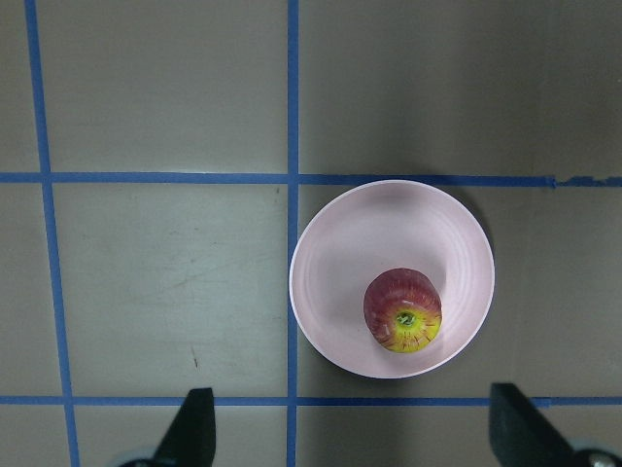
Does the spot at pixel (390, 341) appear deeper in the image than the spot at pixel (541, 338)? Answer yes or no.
no
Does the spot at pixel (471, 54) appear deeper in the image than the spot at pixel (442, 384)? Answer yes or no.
no
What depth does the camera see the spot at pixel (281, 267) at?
46.3 centimeters
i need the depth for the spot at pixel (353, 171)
44.5 centimeters
